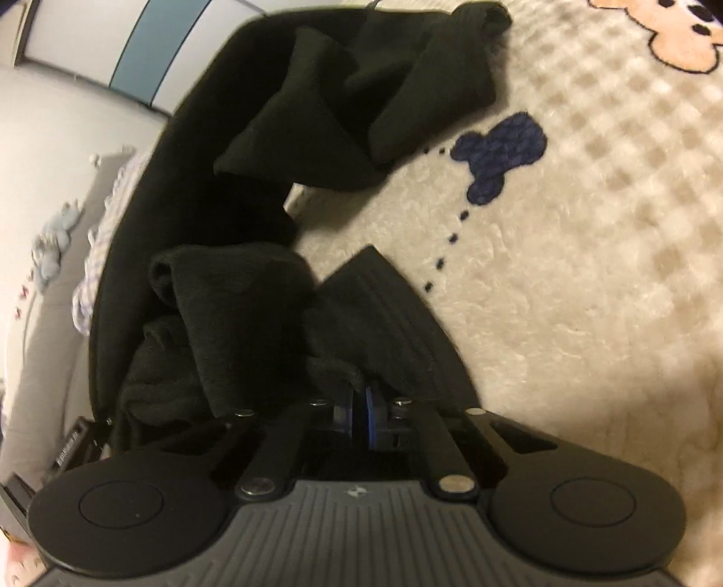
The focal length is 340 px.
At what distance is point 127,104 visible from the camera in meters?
1.273

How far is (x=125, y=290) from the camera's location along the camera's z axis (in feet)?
0.652

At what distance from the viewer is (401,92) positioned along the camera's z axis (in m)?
0.181

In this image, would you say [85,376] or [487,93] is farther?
[85,376]

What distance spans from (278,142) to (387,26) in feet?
0.502

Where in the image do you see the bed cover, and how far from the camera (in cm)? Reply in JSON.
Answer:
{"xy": [588, 294], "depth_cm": 10.5}

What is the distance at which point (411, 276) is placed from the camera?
0.592 ft

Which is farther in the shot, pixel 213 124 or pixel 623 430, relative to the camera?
pixel 213 124

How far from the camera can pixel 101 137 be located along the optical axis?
1.133 meters

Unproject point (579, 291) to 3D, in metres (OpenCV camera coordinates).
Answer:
(0.086, -0.005, 0.109)

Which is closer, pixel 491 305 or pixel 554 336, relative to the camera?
pixel 554 336

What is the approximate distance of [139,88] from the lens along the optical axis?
1.222 m

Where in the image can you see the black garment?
(253, 316)

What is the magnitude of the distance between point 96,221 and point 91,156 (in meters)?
0.581

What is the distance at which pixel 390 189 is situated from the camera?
220 mm

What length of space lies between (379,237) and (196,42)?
1.689 meters

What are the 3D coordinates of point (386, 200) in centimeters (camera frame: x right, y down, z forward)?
(2.0, -7.1, 21.9)

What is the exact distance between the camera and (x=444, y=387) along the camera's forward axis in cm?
13.5
